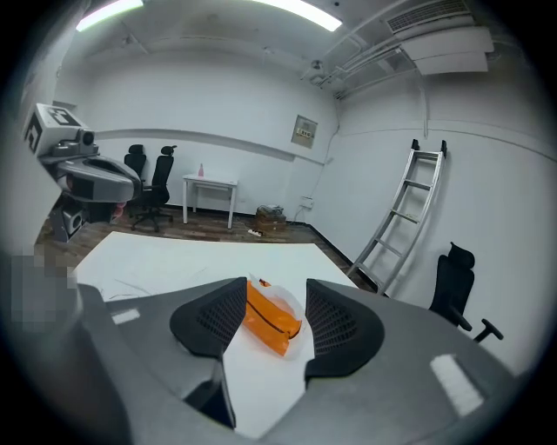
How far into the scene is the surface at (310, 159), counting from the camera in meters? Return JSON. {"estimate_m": 2.28}
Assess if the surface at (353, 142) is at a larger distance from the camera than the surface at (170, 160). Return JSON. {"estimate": true}
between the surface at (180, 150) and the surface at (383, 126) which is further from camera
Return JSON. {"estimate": "surface at (180, 150)"}
